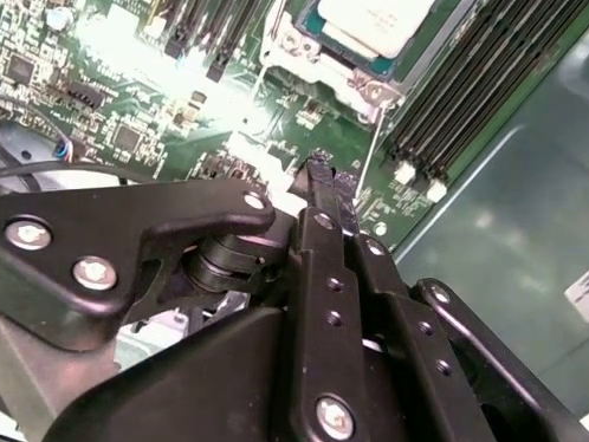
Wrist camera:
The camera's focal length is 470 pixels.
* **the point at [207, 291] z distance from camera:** 4.3 inches
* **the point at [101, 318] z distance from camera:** 2.6 inches
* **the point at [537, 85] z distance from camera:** 9.1 inches
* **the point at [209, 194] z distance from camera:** 4.2 inches
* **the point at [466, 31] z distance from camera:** 8.5 inches
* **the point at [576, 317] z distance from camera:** 6.2 inches
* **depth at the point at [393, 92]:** 9.0 inches
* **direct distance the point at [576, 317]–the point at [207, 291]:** 5.0 inches
